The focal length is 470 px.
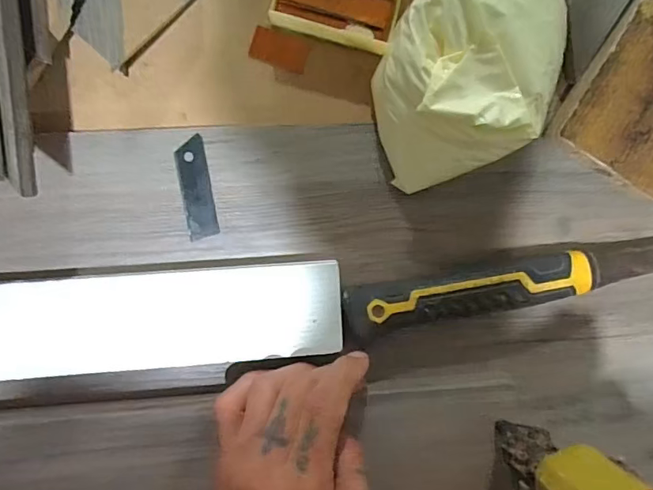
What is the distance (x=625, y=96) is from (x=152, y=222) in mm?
285

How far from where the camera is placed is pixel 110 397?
288 mm

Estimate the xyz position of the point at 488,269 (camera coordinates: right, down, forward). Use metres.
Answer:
(0.097, 0.014, 0.284)

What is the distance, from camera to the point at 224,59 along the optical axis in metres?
0.276

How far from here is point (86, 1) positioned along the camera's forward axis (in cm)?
25.7

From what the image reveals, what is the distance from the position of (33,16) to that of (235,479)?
0.253 m

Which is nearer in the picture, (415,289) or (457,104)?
(457,104)

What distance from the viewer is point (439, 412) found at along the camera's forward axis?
0.288m

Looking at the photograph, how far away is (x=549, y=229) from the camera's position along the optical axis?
298mm

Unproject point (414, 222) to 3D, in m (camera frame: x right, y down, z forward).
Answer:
(0.054, -0.014, 0.290)

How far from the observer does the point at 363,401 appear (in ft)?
0.924

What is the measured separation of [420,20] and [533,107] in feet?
0.242

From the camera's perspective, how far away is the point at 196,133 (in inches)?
10.81

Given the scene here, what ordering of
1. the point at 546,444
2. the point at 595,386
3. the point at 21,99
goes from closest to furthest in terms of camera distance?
the point at 21,99 < the point at 546,444 < the point at 595,386

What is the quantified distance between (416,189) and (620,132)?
12.4 centimetres

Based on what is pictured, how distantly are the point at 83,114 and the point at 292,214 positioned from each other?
132 millimetres

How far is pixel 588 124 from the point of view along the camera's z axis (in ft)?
0.904

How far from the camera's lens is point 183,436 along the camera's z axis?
0.273 meters

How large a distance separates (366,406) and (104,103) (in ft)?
0.765

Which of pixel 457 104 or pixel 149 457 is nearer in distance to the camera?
pixel 457 104

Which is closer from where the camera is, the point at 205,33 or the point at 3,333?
the point at 205,33

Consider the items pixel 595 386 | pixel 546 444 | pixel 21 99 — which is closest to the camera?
pixel 21 99

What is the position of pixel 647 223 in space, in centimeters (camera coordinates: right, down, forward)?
(20.4, -1.4, 30.2)
